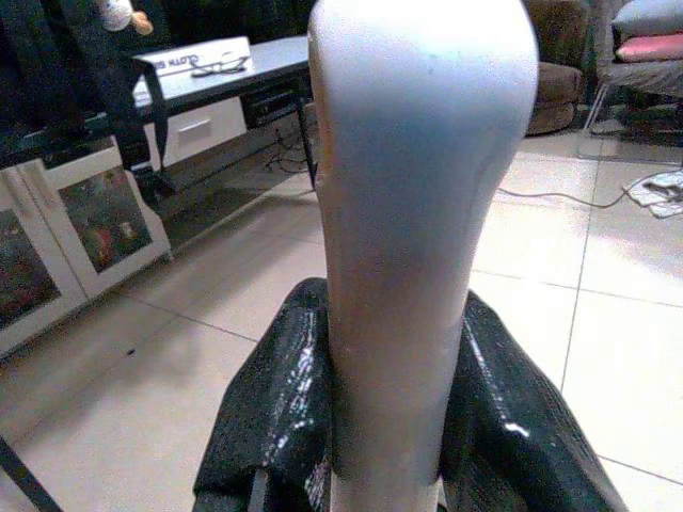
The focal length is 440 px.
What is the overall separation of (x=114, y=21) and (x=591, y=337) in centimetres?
110.9

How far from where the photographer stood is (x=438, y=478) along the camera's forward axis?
0.078 m

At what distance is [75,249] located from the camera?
1.234 meters

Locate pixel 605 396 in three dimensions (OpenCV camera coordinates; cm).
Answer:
(52.2, 27.8, 85.7)

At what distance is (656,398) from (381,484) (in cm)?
100.3

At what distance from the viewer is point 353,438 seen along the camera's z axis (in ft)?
0.228

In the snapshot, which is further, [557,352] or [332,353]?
[557,352]

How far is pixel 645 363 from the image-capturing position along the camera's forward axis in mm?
902

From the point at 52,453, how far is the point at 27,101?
0.750 metres

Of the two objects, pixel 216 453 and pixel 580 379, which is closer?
pixel 216 453

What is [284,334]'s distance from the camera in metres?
0.066

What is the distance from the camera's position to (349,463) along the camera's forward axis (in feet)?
0.239

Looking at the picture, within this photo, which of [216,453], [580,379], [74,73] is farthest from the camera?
[580,379]

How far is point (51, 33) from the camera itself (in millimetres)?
508

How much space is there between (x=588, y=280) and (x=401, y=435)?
1239 millimetres

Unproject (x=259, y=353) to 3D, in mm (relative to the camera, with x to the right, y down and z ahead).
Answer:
(-13, 15, 66)

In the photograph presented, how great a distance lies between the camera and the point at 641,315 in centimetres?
100.5

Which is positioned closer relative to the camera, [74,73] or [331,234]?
[331,234]

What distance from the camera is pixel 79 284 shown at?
4.153ft

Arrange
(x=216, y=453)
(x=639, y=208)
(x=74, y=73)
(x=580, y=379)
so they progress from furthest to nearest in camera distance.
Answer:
(x=639, y=208), (x=580, y=379), (x=74, y=73), (x=216, y=453)

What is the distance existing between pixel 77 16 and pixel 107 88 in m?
0.083

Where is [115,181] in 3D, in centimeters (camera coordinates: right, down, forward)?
(-67.5, -22.3, 128.3)

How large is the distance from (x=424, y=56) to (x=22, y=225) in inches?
53.19
